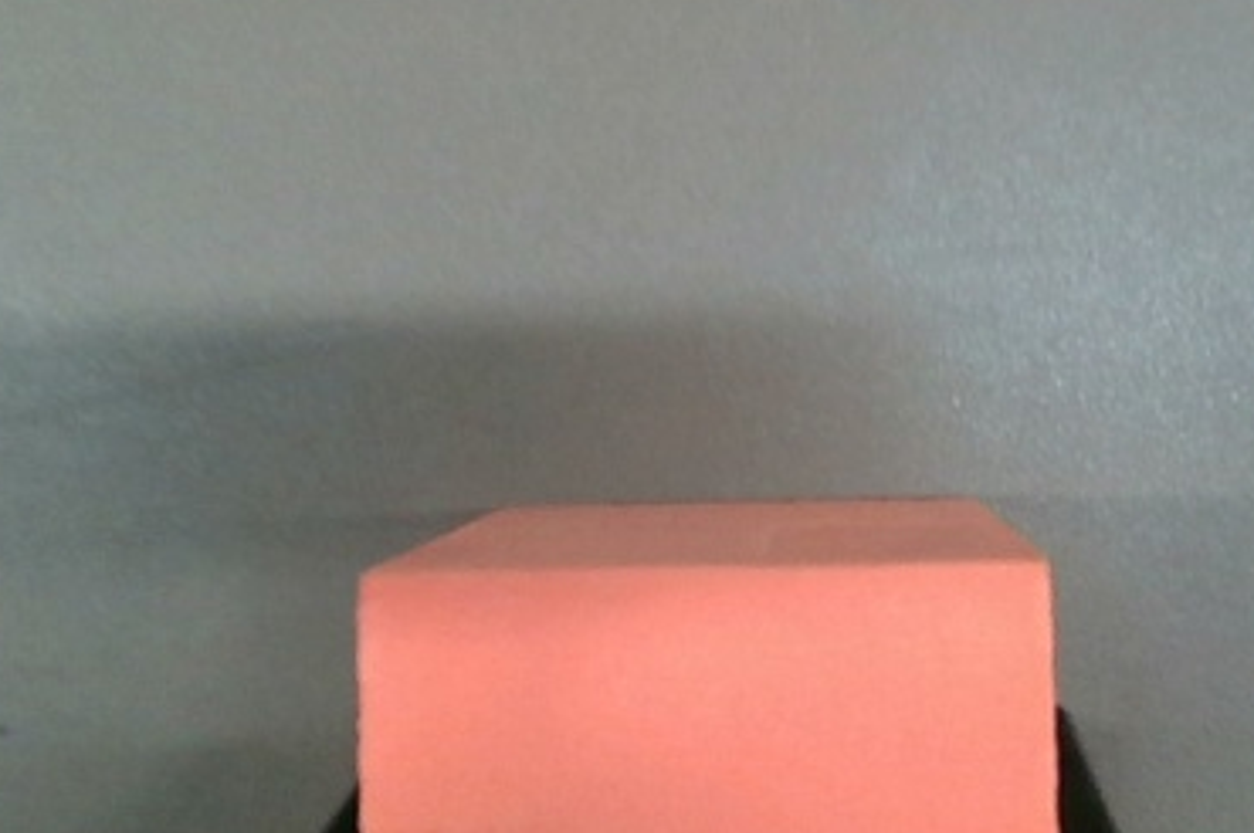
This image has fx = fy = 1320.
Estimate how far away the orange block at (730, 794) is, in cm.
11.5
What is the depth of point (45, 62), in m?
0.173
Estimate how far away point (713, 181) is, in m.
0.174
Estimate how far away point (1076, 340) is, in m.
0.174
